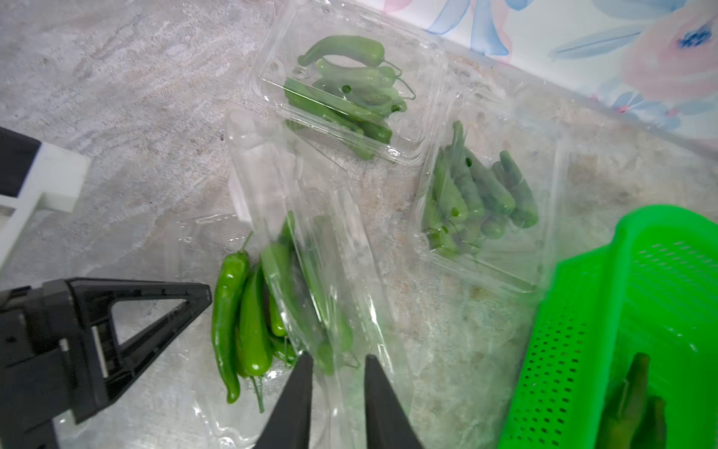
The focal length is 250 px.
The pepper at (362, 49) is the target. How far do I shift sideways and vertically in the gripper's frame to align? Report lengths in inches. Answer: Right by 0.6 inches, up by 4.9 inches
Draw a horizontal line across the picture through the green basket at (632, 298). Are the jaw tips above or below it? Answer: Below
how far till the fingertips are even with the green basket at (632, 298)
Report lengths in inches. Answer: 6.4 inches
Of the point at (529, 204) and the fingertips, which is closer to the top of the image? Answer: The point at (529, 204)
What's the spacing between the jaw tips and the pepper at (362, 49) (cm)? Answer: 28.1 centimeters
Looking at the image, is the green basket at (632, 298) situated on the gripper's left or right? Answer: Right
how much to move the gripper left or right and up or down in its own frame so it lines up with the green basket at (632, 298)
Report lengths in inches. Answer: Right by 12.8 inches, down by 4.4 inches
